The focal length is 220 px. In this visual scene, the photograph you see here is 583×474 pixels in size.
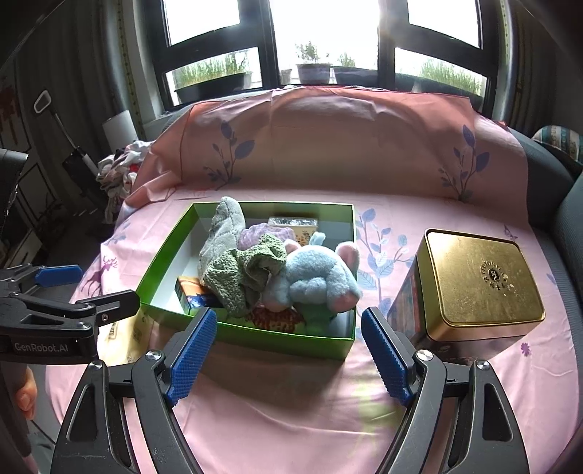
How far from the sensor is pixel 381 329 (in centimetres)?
9.6

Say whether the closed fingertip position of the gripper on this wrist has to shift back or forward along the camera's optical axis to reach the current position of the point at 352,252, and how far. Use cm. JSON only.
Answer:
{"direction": "forward", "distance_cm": 9.2}

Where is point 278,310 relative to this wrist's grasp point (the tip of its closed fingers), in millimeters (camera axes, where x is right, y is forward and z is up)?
(-13, 90, -25)

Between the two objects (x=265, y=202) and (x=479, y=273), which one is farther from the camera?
(x=265, y=202)

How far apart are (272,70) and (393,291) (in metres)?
1.144

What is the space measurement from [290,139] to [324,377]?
479mm

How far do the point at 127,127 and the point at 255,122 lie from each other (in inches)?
33.54

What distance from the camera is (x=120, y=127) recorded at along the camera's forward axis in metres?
0.748

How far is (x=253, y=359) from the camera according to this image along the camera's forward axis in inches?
9.73

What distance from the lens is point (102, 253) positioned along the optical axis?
375 mm

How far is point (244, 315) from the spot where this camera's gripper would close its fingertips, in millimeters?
106

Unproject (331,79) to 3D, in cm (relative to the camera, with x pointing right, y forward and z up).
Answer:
(22.7, 96.3, 93.7)

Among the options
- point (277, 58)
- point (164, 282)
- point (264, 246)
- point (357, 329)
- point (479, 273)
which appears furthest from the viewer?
point (277, 58)

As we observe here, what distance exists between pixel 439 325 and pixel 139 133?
1521 mm

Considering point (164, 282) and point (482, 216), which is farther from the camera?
point (482, 216)

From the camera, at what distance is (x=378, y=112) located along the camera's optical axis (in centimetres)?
41.8

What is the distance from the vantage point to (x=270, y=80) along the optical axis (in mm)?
908

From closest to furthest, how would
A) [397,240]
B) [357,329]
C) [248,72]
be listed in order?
1. [357,329]
2. [397,240]
3. [248,72]

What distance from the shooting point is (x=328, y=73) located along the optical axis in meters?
0.937

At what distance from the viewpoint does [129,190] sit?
54.6 centimetres

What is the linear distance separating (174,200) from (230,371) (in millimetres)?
448

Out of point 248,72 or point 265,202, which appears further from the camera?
point 248,72

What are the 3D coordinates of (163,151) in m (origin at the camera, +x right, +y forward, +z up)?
(-0.364, 0.529, 0.282)

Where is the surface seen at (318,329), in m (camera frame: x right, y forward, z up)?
(0.030, 0.225, -0.084)

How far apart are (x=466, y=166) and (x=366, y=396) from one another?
52.4 cm

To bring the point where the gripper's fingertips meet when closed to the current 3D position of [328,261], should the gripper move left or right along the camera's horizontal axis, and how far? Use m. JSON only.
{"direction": "right", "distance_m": 0.036}

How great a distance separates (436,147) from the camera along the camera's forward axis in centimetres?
40.1
